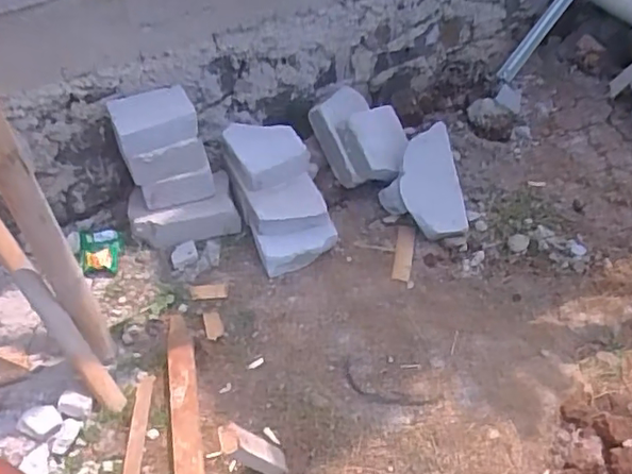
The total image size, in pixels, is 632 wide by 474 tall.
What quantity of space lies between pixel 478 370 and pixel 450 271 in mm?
344

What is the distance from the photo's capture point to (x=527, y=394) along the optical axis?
1.508m

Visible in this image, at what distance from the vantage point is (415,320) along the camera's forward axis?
170.1 cm

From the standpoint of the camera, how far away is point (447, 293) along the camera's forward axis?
1.764 meters

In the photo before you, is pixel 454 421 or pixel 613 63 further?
pixel 613 63

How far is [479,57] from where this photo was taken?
236.9 centimetres

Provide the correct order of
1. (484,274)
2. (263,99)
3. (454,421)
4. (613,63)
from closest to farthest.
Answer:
(454,421), (484,274), (263,99), (613,63)

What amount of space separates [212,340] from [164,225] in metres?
0.409

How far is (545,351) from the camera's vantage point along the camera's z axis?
1580 mm

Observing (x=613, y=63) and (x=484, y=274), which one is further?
(x=613, y=63)

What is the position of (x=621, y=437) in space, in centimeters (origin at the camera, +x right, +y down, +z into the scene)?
(70.1, 46.0, 143.8)

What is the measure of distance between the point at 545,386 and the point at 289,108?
46.08 inches

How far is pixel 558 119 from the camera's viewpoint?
2205mm

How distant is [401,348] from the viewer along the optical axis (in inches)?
64.43

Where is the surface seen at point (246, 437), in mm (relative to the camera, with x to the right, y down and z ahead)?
(-133, 382, 1196)

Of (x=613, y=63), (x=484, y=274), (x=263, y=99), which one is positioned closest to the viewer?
(x=484, y=274)

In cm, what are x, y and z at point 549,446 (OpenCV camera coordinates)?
(53.6, 48.2, 143.9)

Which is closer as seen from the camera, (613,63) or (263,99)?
(263,99)

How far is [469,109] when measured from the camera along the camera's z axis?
2.194m

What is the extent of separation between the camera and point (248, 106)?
2.030 m

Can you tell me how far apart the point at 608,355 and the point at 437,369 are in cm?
42.2

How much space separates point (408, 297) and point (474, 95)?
0.895 meters

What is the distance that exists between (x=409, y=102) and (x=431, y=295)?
0.824 metres
